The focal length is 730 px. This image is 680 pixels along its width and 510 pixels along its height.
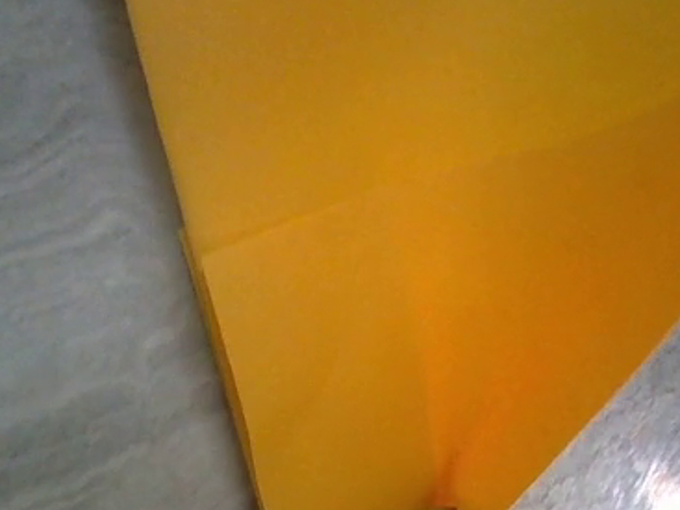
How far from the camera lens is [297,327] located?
8.1cm

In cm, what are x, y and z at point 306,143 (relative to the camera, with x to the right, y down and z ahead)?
(-0.3, -1.2, 8.1)

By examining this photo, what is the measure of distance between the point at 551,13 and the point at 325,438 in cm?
6.4

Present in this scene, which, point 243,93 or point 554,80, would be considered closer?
point 243,93

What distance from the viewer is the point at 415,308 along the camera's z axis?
8.8 cm

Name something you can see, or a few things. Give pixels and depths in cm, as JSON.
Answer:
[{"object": "paper", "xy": [545, 108], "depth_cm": 9.9}]

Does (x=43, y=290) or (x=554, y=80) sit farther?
(x=554, y=80)

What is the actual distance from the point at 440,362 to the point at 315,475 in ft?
0.067

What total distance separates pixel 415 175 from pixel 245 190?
0.022 meters

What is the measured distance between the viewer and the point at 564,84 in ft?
0.329

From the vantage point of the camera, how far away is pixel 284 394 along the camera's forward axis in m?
0.081

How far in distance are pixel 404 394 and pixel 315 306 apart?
1.6 cm

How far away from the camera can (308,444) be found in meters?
0.082

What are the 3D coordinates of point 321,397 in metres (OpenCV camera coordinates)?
(-0.002, 0.016, 0.083)

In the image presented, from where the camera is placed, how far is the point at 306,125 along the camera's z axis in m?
0.081

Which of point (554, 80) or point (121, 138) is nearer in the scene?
point (121, 138)

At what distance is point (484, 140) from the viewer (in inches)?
3.71

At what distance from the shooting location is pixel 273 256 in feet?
0.262
